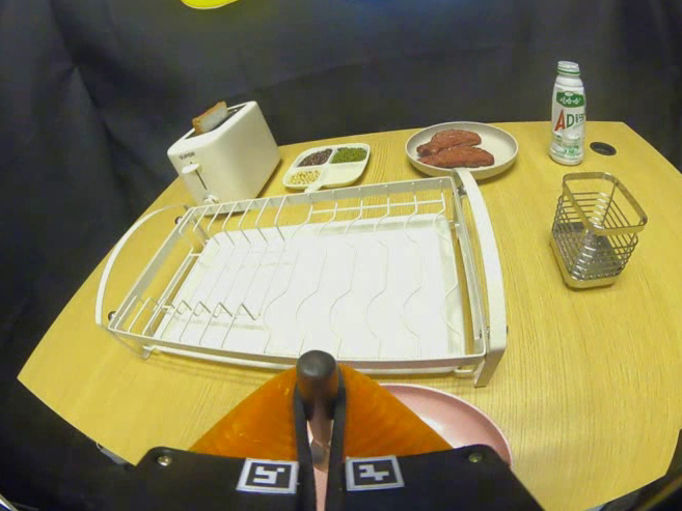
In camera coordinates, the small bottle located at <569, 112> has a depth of 39.9 centimeters.
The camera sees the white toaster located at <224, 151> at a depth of 51.3 centimeters.
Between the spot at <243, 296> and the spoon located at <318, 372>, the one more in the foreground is the spoon located at <318, 372>.
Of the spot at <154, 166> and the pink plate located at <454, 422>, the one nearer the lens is the pink plate located at <454, 422>.
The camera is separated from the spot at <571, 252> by 30.2 centimeters.
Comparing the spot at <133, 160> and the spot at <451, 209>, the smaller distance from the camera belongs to the spot at <451, 209>.
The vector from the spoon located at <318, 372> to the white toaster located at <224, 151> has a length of 50.6 centimeters.
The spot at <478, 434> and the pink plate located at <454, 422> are 2.4 centimeters apart.
